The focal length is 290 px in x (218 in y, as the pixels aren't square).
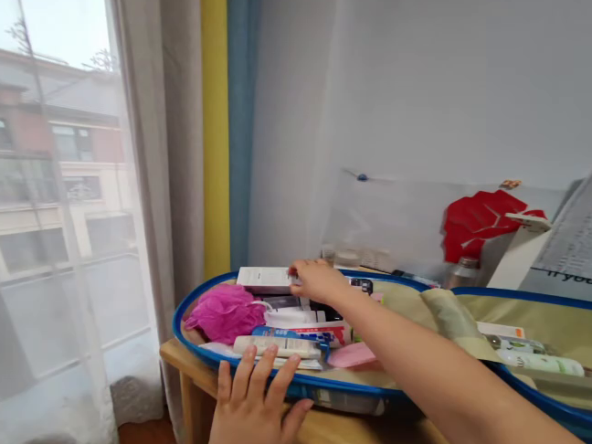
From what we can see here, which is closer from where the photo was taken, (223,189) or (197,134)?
(197,134)

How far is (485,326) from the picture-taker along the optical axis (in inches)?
20.89

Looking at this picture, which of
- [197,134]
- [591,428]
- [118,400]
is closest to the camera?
[591,428]

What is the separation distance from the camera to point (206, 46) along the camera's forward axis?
1.900 feet

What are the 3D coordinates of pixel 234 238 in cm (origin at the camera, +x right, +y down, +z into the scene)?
(-17.8, 6.5, 81.8)

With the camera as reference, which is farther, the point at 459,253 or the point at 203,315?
the point at 459,253

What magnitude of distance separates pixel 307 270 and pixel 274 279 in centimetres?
8.9

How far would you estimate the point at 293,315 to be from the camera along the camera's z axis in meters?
0.476

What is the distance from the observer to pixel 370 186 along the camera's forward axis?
96.8 cm

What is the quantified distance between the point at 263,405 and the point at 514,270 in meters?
0.655

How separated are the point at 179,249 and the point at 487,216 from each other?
30.46 inches

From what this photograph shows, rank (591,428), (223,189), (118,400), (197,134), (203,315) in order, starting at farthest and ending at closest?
1. (118,400)
2. (223,189)
3. (197,134)
4. (203,315)
5. (591,428)

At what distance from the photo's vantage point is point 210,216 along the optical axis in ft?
2.370

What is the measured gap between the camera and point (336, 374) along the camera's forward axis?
0.347 meters

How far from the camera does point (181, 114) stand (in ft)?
1.979

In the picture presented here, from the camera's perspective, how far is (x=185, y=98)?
1.957 ft

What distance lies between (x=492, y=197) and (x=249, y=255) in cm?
69.8

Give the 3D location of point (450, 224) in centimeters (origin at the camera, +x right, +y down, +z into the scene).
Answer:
(39.5, 1.1, 76.1)

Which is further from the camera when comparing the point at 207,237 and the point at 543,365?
the point at 207,237

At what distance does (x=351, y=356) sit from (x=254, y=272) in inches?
9.72

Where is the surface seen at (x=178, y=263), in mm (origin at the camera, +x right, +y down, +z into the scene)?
(-308, 143, 728)

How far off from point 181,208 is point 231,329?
1.353 feet

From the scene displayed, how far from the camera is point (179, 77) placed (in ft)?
1.923
